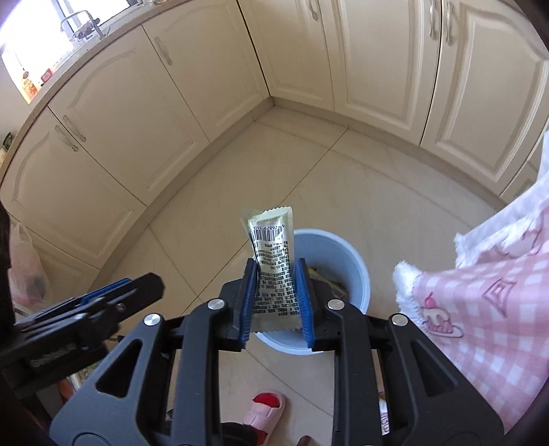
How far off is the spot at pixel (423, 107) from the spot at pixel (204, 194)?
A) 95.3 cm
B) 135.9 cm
A
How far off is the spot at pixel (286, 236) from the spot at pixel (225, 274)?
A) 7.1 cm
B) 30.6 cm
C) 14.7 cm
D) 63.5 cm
D
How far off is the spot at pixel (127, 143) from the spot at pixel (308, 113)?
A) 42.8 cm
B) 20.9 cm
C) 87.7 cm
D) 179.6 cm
C
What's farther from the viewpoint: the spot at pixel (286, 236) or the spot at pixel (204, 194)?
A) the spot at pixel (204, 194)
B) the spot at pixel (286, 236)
A
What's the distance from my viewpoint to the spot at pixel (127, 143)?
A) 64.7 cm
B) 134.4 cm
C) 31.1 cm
A
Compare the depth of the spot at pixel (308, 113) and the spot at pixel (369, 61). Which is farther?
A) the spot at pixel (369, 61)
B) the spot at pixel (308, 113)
B
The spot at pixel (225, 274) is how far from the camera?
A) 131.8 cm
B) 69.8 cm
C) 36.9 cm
B
